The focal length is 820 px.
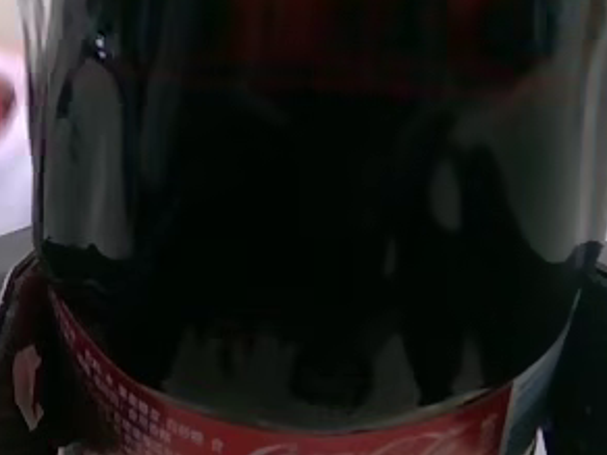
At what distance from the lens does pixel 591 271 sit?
0.253ft

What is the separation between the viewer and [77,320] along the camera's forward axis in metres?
0.067

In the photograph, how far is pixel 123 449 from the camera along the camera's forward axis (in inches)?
2.76

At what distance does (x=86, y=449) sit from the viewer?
75 mm

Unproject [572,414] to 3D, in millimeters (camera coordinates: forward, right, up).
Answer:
(80, 24, -17)

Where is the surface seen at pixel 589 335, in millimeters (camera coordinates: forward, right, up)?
(79, 25, -10)

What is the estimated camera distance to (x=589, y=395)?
0.257ft

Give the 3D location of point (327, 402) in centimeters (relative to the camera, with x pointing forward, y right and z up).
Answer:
(6.3, 0.2, -1.3)

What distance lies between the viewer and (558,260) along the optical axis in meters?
0.068

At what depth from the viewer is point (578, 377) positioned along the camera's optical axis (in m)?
0.080

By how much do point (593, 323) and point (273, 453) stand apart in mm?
32

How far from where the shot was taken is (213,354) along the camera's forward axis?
0.062 meters

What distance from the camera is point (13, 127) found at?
26.9 centimetres

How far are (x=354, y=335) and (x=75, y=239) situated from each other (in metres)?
0.023

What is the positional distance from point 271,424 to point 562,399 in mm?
32
